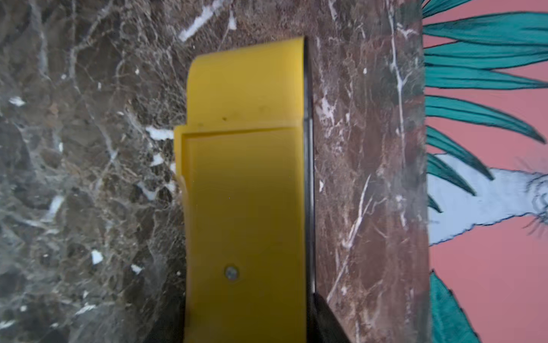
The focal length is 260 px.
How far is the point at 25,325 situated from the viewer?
0.096 m

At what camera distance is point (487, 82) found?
38.7cm

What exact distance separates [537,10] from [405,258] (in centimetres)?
32.8

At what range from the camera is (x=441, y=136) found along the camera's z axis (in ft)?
1.409

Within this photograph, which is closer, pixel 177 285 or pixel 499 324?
pixel 177 285

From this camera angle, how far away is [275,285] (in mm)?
74

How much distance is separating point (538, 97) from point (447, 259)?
9.31 inches

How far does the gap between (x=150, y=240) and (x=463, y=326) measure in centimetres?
49.6

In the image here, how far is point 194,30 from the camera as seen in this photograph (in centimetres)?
14.6

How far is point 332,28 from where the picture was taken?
0.244m

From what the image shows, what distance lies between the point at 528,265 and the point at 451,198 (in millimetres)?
108

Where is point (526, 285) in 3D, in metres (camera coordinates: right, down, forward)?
(0.326, 0.137, 0.384)

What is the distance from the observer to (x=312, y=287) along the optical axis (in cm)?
7.9

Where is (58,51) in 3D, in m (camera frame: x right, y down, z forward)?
(-0.096, -0.050, 0.101)

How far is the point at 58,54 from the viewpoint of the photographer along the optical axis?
10.1 cm

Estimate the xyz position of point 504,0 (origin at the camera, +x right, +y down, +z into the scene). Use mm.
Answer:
(299, -211, 367)

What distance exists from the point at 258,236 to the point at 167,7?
0.434 feet

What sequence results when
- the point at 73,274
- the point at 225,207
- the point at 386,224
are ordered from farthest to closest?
the point at 386,224, the point at 73,274, the point at 225,207

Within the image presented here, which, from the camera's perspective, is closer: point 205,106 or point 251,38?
point 205,106

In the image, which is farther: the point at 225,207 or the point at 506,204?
the point at 506,204

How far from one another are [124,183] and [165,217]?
28mm

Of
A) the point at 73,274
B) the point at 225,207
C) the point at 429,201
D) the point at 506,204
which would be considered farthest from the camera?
the point at 429,201

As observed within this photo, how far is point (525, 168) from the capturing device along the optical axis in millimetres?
372
